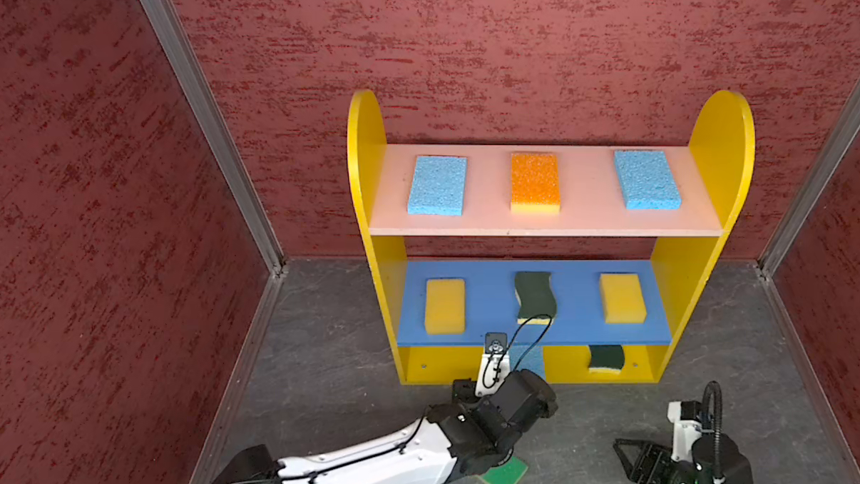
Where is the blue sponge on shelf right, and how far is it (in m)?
(646, 180), 0.759 m
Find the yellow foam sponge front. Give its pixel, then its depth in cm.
(624, 302), 93.9 cm
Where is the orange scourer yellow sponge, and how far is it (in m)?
(534, 178), 0.748 m
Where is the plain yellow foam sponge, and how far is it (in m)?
(445, 298), 0.953 m
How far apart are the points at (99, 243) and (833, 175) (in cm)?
129.0
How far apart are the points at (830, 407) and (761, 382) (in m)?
0.16
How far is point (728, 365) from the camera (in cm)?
105.3
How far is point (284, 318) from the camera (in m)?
1.14
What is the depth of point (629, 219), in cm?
72.9
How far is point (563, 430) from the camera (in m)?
0.96
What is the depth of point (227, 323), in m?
1.08
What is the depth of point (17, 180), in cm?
60.2
